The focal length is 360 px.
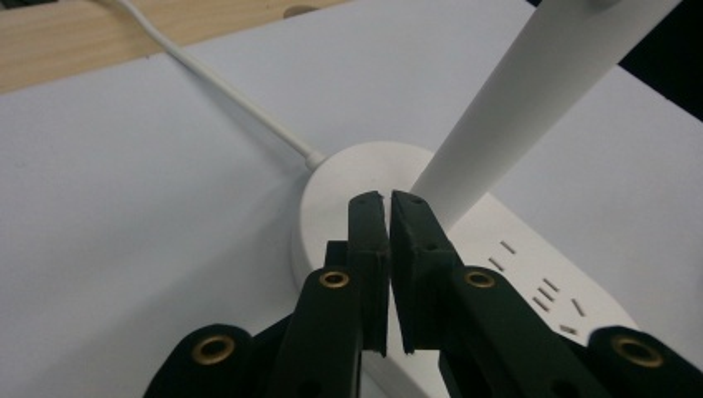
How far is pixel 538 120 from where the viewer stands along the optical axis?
3.71 inches

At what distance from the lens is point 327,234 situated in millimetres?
146

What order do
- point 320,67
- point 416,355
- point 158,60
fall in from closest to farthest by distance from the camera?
point 416,355
point 158,60
point 320,67

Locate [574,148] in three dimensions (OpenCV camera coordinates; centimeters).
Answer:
(17.5, -3.9, 27.7)

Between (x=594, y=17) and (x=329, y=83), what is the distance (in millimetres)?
189

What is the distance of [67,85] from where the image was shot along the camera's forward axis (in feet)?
0.62

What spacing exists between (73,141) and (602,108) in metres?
0.40

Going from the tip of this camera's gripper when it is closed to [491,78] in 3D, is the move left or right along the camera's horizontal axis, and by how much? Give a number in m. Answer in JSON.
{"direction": "right", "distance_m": 0.028}

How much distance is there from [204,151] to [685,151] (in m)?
0.40

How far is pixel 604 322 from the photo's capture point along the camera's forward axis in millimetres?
156

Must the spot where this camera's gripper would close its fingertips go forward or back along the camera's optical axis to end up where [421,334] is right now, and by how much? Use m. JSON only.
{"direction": "back", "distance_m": 0.035}

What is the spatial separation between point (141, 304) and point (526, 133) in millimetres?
150

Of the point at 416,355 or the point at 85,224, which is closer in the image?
the point at 416,355

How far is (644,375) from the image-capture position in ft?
0.17

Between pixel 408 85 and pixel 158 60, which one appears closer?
pixel 158 60

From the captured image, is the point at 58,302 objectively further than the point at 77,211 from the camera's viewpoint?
No

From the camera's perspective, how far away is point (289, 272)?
0.536 ft

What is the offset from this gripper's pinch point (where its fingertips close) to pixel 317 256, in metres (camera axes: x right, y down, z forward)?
(-0.023, 0.016, 0.027)

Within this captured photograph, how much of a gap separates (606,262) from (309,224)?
0.626ft

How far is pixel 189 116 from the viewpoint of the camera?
0.20 metres

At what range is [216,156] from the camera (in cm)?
18.8

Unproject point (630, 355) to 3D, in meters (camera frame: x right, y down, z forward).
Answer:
(0.043, 0.024, 0.055)

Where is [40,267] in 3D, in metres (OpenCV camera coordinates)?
(-0.120, 0.027, 0.138)

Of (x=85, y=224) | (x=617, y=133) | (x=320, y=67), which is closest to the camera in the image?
(x=85, y=224)

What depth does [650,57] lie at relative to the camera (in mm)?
430

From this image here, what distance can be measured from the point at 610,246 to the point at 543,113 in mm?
187

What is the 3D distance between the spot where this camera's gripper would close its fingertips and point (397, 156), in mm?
73
